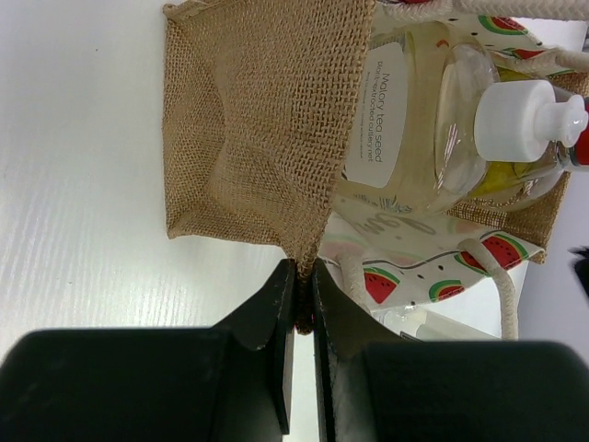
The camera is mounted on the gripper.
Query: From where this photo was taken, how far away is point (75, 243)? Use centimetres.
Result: 20.7
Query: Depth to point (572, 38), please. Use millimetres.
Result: 587
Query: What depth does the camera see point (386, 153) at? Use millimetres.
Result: 169
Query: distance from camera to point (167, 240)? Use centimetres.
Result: 24.0
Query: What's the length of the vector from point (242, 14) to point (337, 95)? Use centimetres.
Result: 7.9
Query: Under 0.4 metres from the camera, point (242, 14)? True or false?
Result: true
